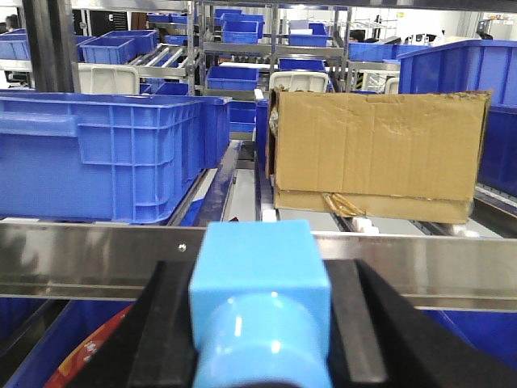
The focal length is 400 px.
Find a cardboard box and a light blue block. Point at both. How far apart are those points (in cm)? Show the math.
Cardboard box: at (376, 149), depth ≈ 59.3 cm
Light blue block: at (260, 276), depth ≈ 8.6 cm
Gap across the image ≈ 18.9 cm
Depth gap = 59.3 - 8.6 = 50.7 cm
Straight-line distance = √(gap across the image² + depth gap²) = √(18.9² + 50.7²) = 54.1 cm
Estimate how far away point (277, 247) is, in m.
0.097
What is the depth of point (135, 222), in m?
0.530
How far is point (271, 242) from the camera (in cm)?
10.0
